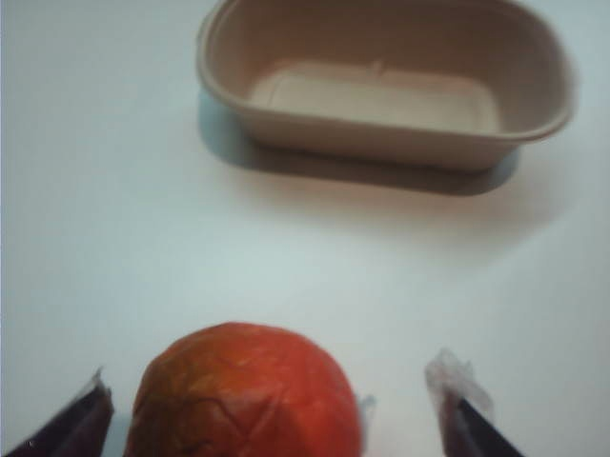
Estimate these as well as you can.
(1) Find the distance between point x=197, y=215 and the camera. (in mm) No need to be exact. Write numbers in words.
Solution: two hundred twenty-nine millimetres
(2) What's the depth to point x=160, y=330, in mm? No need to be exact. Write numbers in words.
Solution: one hundred ninety-nine millimetres
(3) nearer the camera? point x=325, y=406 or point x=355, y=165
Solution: point x=325, y=406
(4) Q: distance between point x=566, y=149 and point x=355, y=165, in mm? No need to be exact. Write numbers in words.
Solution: one hundred twenty-five millimetres
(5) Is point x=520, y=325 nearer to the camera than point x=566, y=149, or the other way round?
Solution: point x=520, y=325
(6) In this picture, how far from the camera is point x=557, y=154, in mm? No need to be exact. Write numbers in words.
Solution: two hundred fifty-two millimetres
